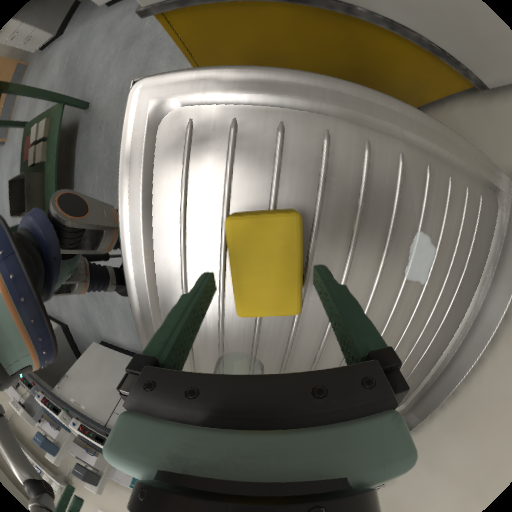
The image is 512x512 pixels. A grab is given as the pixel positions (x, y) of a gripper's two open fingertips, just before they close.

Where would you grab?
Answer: [[223, 262], [309, 257]]

